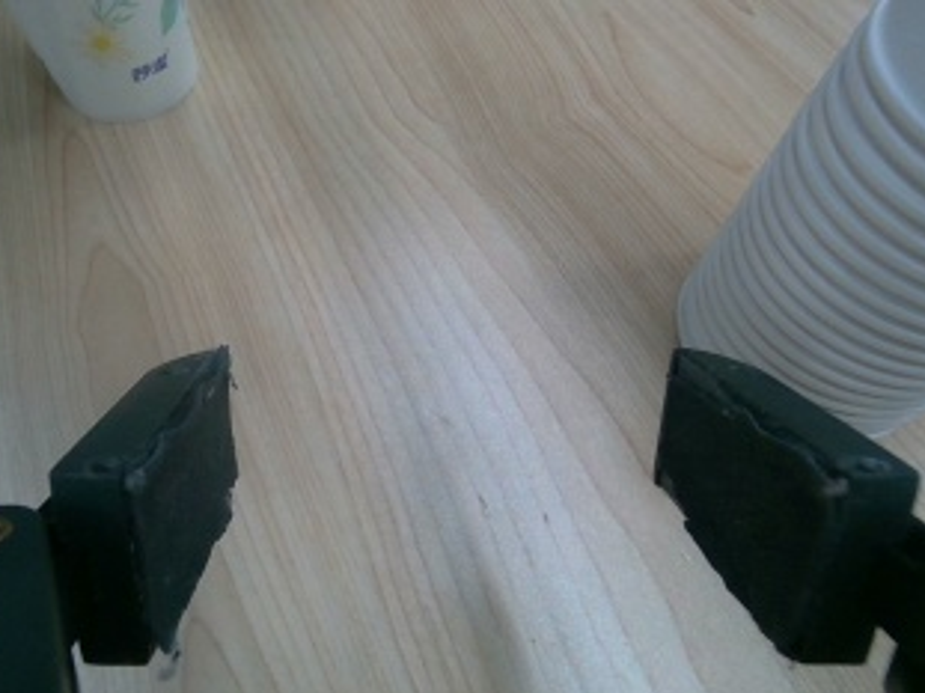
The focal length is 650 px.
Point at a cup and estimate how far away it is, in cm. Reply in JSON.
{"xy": [114, 46], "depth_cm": 21.9}
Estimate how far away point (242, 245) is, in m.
0.218
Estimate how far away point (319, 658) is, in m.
0.158
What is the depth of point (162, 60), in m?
0.232
